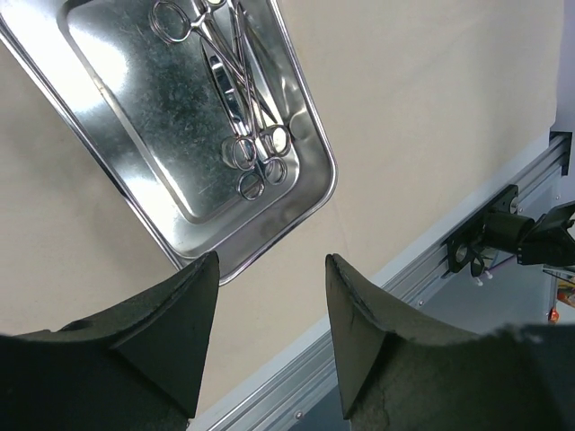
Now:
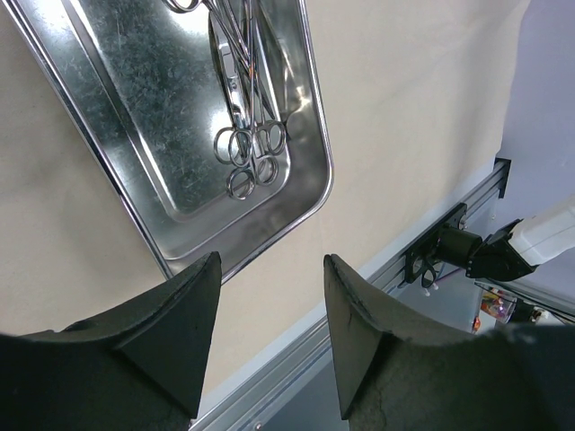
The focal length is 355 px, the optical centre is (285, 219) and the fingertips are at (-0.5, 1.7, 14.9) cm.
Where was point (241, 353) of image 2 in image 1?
[271, 344]
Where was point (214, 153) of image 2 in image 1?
[221, 160]
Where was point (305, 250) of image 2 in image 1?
[327, 243]
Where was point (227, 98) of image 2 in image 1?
[226, 111]
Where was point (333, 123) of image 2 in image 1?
[340, 119]
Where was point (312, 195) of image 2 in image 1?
[319, 189]
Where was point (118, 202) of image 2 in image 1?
[131, 211]
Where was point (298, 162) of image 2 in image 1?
[306, 160]
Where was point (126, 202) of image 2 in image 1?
[137, 211]
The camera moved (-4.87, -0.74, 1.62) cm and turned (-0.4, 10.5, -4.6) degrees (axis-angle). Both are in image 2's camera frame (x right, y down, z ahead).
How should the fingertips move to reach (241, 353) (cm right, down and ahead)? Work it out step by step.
In image 1: (271, 344)
Lens distortion: small
Without the rotation = (271, 344) rotated by (0.4, -10.5, 4.6) degrees = (195, 340)
Parallax in x = 195 − 241 = -46 px
Pixels from centre = 195 − 285 = -90 px
Depth = (focal length × move right − pixels from centre × move ahead) ÷ parallax = (355 × (-4.87) − (-90) × 1.62) ÷ (-46) = (-1728.85 − (-145.8)) ÷ (-46) = -1583.05 ÷ (-46) = 34.4 cm
Right of the camera = (x − centre x) × depth ÷ focal length = (241 − 285) × 34.4 ÷ 355 = -4.3 cm
Down from the camera = (y − centre y) × depth ÷ focal length = (353 − 219) × 34.4 ÷ 355 = 13.0 cm
Offset = (right, down, depth) − fingertips = (-4.3, 13.0, 34.4) − (-0.5, 1.7, 14.9) = (-3.8, 11.3, 19.5) cm
Between the fingers? no
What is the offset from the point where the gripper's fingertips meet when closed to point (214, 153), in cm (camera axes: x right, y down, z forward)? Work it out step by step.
In image 1: (221, 160)
Lens distortion: small
Without the rotation = (221, 160) rotated by (0.4, -10.5, 4.6) degrees = (156, 146)
Parallax in x = 156 − 214 = -58 px
Pixels from centre = 156 − 285 = -129 px
Depth = (focal length × move right − pixels from centre × move ahead) ÷ parallax = (355 × (-4.87) − (-129) × 1.62) ÷ (-58) = (-1728.85 − (-208.98)) ÷ (-58) = -1519.87 ÷ (-58) = 26.2 cm
Right of the camera = (x − centre x) × depth ÷ focal length = (214 − 285) × 26.2 ÷ 355 = -5.2 cm
Down from the camera = (y − centre y) × depth ÷ focal length = (153 − 219) × 26.2 ÷ 355 = -4.9 cm
Offset = (right, down, depth) − fingertips = (-5.2, -4.9, 26.2) − (-0.5, 1.7, 14.9) = (-4.7, -6.6, 11.3) cm
Between the fingers? no
